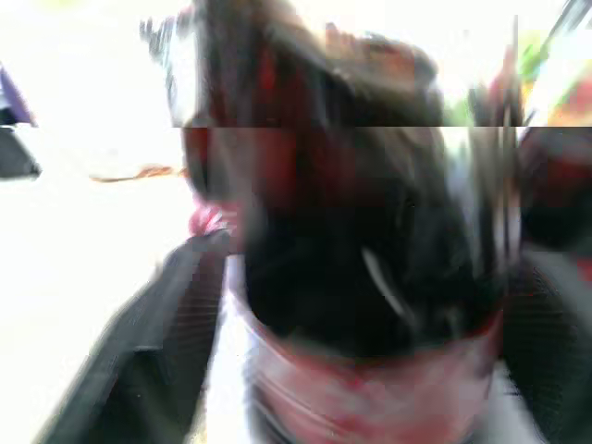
> Where along the depth axis is the spot at pixel [215, 307], counting from the camera? (Unit: centimeters)
approx. 7.9 centimetres
> Distance, the spot at pixel [215, 307] to the spot at pixel [29, 178]? (Unit: centimeters)
approx. 9.9 centimetres
> Please determine how far apart the spot at pixel [536, 415] and the spot at pixel [270, 406] are. (Unit: centimeters)
approx. 5.3 centimetres
